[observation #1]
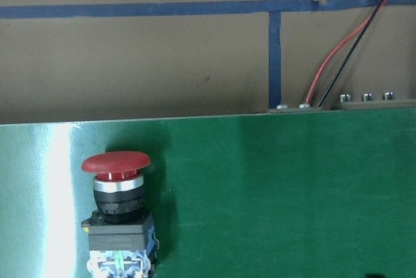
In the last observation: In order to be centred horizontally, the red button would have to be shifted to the right.
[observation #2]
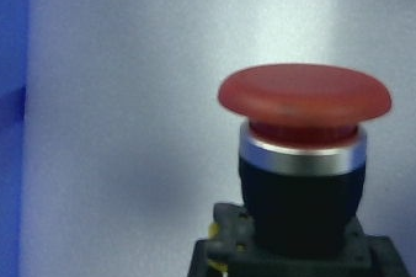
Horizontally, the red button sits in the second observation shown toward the right.
